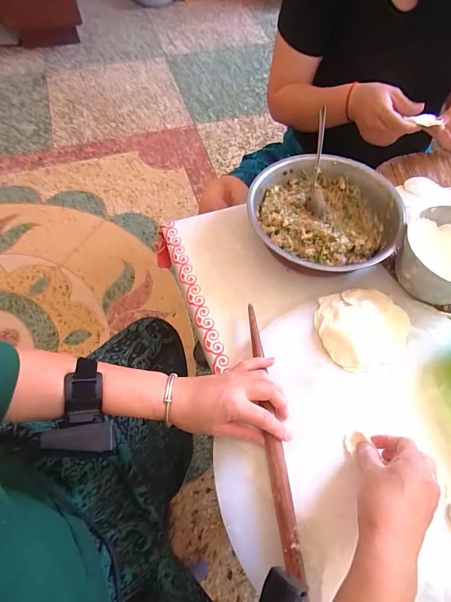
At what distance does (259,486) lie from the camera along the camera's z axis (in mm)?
362

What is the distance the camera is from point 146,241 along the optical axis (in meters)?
1.39

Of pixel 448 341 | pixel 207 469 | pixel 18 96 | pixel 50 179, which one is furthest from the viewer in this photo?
pixel 18 96

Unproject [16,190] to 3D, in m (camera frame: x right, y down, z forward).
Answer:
(-0.899, -0.469, 1.517)

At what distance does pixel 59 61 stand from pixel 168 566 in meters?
2.57

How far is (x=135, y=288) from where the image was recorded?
1.27m

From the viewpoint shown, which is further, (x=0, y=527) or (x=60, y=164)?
(x=60, y=164)

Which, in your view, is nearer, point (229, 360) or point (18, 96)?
point (229, 360)

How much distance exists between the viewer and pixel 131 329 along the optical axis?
624 mm

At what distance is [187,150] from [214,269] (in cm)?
133.0

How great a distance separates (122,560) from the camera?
402mm

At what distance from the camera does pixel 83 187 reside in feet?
5.11

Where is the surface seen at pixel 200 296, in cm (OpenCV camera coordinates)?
(-3.7, -0.5, 52.8)

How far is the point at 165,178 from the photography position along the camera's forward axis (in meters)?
1.58

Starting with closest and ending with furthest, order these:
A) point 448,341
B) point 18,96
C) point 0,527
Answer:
point 0,527, point 448,341, point 18,96

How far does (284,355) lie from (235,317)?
0.10 m

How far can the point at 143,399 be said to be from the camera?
36.1 centimetres

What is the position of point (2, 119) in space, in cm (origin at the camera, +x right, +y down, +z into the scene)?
(-109.1, -88.2, 175.5)

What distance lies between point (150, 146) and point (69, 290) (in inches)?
34.13

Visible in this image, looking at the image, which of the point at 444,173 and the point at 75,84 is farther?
the point at 75,84

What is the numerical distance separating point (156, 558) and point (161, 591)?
0.04 m

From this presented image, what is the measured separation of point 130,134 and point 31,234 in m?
0.73

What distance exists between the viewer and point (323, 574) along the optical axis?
31.8 centimetres
